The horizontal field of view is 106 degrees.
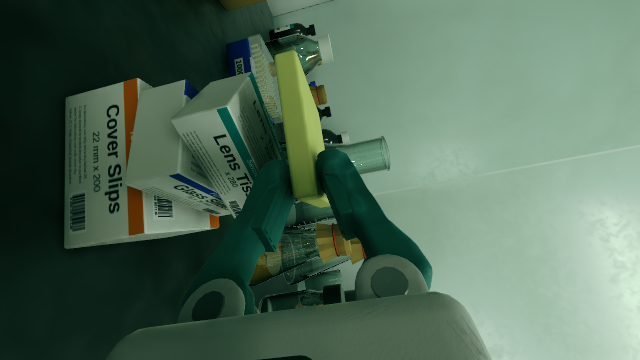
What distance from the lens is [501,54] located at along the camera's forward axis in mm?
748

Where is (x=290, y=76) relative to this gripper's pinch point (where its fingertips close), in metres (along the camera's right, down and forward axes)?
(-0.008, -0.047, -0.004)

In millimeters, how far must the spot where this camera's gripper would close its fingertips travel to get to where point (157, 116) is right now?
85

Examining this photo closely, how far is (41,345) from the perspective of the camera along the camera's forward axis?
11.5 cm

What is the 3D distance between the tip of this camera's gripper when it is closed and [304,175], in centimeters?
1.4

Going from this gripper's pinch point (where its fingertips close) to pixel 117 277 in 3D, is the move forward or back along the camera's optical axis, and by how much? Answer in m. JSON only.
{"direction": "forward", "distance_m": 0.033}

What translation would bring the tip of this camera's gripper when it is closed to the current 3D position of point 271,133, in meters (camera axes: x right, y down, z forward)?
(-0.028, -0.029, 0.048)

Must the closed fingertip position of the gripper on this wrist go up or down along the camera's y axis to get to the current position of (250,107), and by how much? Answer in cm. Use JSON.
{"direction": "up", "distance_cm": 3.8}

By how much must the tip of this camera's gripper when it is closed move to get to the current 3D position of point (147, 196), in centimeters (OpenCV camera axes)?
(-8.6, 1.2, 0.7)

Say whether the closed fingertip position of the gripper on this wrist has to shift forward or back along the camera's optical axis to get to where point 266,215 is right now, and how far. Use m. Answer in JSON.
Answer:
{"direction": "back", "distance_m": 0.030}

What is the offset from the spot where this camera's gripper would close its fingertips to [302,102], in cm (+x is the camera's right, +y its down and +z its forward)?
(-0.2, -3.3, -0.7)

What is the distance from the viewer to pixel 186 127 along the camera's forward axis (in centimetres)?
11.5

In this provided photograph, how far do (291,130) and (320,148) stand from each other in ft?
0.138

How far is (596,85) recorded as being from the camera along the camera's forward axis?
0.695 metres

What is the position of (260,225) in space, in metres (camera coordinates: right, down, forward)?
(-0.022, 0.017, 0.089)

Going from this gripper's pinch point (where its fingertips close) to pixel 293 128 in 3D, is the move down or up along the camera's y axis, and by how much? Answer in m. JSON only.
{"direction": "up", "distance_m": 0.021}

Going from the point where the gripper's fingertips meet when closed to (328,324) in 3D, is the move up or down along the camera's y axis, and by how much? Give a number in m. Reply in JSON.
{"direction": "down", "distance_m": 0.030}

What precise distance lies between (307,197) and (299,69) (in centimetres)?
6.4

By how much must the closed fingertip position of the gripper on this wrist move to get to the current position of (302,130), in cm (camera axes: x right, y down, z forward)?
(-0.2, -1.9, -1.0)

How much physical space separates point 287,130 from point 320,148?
0.042m
